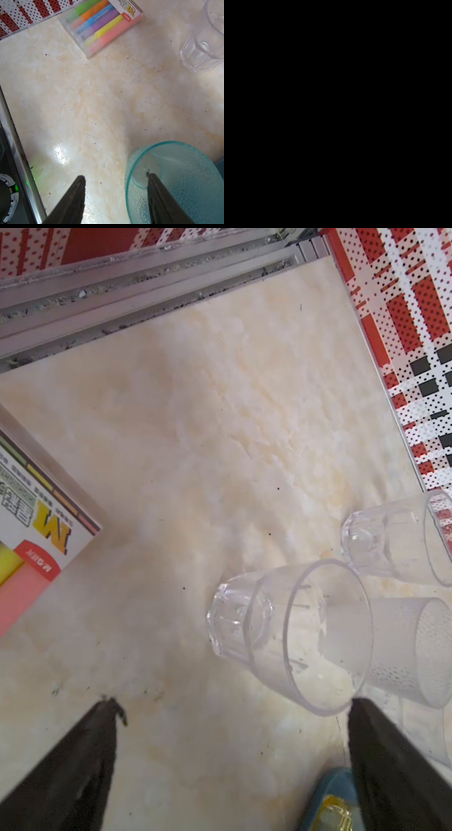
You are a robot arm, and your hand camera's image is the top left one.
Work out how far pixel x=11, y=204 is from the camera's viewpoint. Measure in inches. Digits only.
7.4
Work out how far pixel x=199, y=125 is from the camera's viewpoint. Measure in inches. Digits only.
8.9
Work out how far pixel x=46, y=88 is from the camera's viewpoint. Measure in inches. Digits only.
9.7
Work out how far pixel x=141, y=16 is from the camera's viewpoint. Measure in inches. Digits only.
10.3
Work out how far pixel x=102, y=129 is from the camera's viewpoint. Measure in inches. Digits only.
9.0
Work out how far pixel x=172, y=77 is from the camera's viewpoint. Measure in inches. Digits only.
9.7
